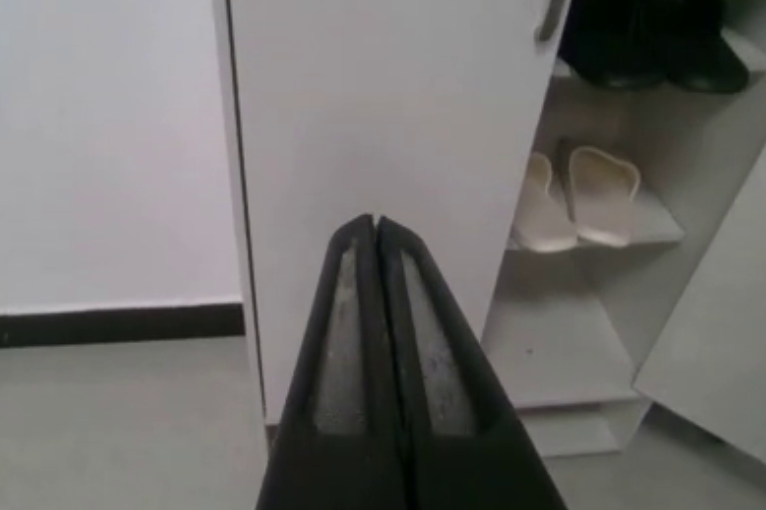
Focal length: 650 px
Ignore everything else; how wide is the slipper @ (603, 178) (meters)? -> 0.069m
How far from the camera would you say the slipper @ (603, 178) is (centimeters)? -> 68.8cm
